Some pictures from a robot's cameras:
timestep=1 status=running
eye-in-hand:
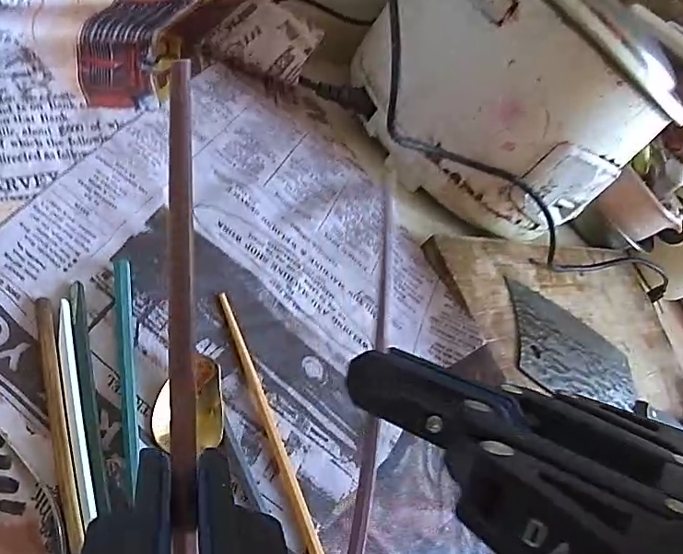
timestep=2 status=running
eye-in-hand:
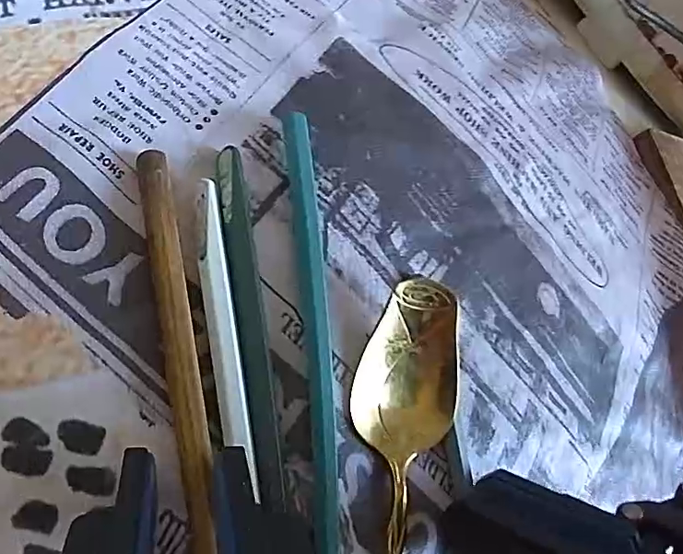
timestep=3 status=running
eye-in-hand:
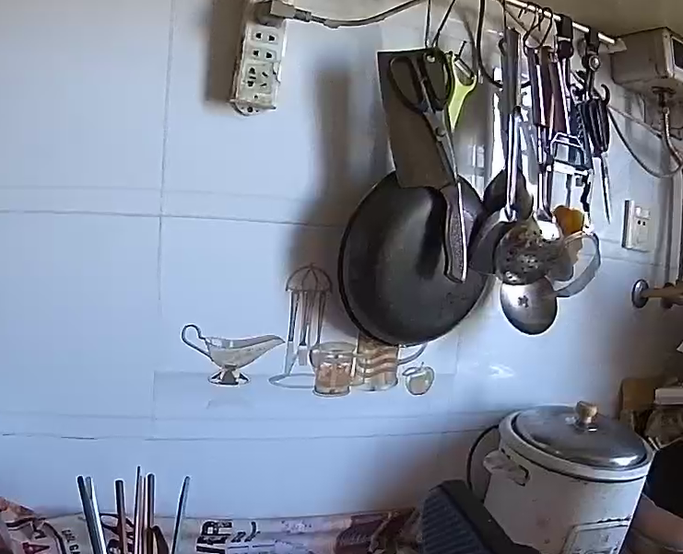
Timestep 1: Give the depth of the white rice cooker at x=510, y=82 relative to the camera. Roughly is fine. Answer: Approx. 15 inches.
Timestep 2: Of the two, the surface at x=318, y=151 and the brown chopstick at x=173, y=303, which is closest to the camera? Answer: The brown chopstick at x=173, y=303.
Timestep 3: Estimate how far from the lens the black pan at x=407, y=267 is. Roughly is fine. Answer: Approx. 28 inches.
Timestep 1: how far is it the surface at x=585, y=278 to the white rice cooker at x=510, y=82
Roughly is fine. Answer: Approx. 10 inches.
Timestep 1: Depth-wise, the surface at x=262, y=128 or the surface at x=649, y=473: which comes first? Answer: The surface at x=649, y=473.
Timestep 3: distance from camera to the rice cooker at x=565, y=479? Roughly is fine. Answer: Approx. 27 inches.
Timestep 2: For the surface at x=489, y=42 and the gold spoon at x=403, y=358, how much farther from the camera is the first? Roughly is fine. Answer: Approx. 4 inches.
